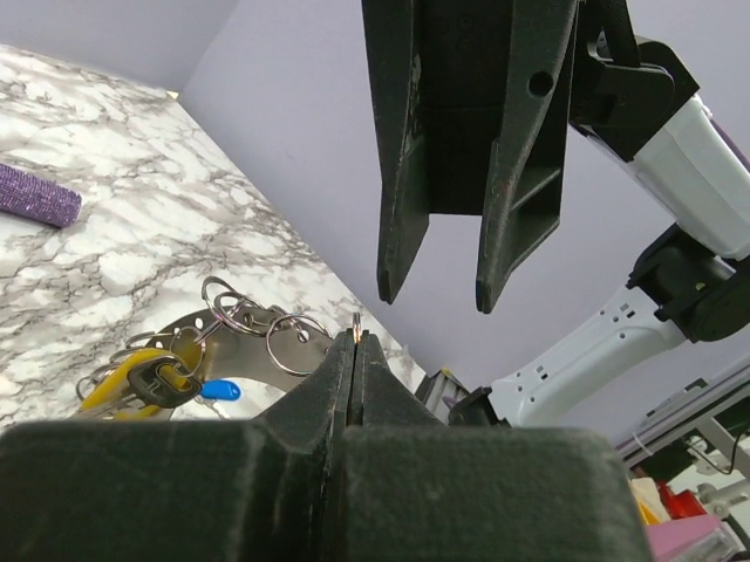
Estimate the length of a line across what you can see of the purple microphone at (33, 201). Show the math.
Actual size ≈ 3.7 cm
Endpoints: (28, 218), (42, 179)
Size in the image = √((42 − 28)² + (218 − 179)²) = 41 px
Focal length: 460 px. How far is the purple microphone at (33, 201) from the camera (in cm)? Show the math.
Depth = focal length × actual size ÷ size in the image = 460 × 3.7 ÷ 41 = 41.5 cm
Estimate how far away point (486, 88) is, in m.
0.19
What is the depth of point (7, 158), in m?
0.45
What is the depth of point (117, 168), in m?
0.57
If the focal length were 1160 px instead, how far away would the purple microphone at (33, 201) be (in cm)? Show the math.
Depth = focal length × actual size ÷ size in the image = 1160 × 3.7 ÷ 41 = 104.7 cm
